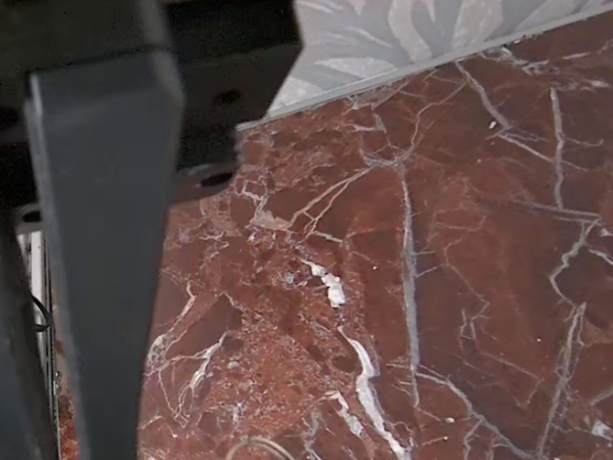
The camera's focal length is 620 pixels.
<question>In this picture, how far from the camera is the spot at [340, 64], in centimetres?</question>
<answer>about 78 centimetres</answer>
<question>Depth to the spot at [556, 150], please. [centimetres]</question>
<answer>about 62 centimetres</answer>
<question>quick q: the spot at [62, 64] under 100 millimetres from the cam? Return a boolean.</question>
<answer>true</answer>
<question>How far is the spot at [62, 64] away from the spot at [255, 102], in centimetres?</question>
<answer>about 5 centimetres</answer>
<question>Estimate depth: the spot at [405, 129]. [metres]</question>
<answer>about 0.66 metres</answer>
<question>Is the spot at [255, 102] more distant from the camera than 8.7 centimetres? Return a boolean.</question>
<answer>true</answer>
